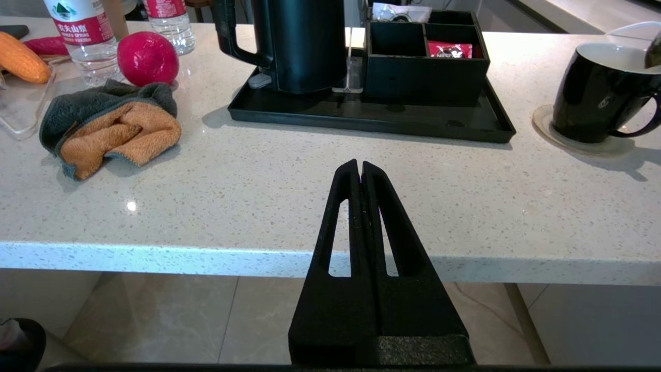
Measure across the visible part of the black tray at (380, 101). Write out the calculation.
Actual size ≈ 36.6 cm
Edges: (240, 89), (505, 112)
Size in pixels = √((505 − 240)² + (112 − 89)²) = 266 px
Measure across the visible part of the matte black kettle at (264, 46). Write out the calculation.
Actual size ≈ 16.6 cm
Edges: (220, 46), (345, 46)
Size in pixels = 345 − 220 = 125 px
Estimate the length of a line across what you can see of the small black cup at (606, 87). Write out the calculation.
Actual size ≈ 11.5 cm
Edges: (606, 43), (606, 138)
Size in pixels = 138 − 43 = 95 px
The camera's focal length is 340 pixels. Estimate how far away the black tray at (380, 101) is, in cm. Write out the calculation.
Depth = focal length × actual size / size in pixels = 340 × 36.6 / 266 = 46.8 cm
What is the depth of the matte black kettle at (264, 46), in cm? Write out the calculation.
Depth = focal length × actual size / size in pixels = 340 × 16.6 / 125 = 45.2 cm
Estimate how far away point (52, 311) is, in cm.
104.4
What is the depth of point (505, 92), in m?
0.510
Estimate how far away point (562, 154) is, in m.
0.401
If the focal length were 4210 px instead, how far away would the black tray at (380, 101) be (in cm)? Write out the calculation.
Depth = focal length × actual size / size in pixels = 4210 × 36.6 / 266 = 579.3 cm
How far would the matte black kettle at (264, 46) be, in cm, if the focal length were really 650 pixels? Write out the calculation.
Depth = focal length × actual size / size in pixels = 650 × 16.6 / 125 = 86.3 cm
